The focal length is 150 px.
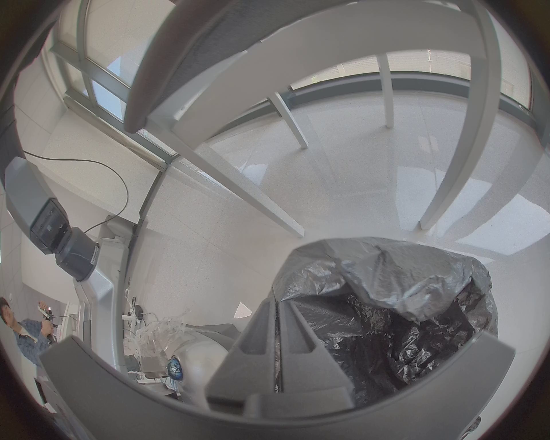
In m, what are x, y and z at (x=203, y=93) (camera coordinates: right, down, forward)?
(-0.061, -0.110, 0.096)

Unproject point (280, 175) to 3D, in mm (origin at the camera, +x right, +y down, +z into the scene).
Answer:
(24, -183, 589)

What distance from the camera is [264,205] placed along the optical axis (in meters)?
0.271

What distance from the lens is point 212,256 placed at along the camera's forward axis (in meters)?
0.626

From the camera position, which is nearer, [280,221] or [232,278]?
[280,221]

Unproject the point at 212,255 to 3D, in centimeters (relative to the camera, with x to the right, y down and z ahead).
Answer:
(-27.9, 15.7, 62.9)

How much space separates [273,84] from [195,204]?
101.6 cm

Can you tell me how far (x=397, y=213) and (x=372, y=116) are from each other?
0.420 meters

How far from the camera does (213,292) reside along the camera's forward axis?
0.538 meters

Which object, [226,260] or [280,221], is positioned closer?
[280,221]

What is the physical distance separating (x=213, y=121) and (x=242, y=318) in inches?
20.35

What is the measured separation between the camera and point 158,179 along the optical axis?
95.60 inches

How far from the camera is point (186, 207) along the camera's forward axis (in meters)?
1.025

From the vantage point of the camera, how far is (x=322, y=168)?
487 mm

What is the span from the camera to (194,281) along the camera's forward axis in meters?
0.634

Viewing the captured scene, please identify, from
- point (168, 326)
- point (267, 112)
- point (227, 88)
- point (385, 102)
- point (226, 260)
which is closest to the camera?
point (227, 88)

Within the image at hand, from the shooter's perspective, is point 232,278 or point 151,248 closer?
point 232,278

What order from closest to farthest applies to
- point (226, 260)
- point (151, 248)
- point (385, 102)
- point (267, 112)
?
point (385, 102) → point (226, 260) → point (267, 112) → point (151, 248)

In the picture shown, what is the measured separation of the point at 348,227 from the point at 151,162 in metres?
3.222

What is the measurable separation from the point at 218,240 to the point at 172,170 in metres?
2.042

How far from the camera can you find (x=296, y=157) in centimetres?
57.9

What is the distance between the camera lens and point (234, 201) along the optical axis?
0.693m

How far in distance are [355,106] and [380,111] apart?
0.127 metres
